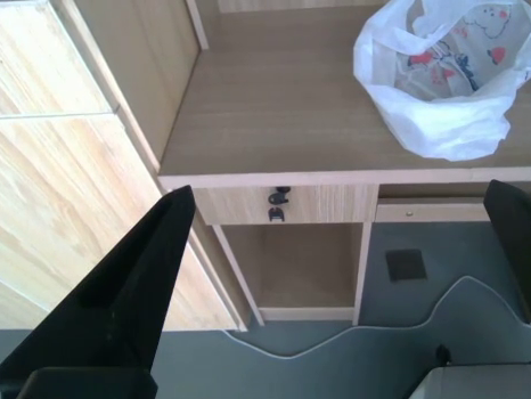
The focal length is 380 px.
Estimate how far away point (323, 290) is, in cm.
100.9
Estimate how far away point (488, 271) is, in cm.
114.8
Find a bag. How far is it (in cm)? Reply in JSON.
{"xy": [446, 51], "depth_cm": 64.7}
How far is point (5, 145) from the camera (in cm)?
48.1
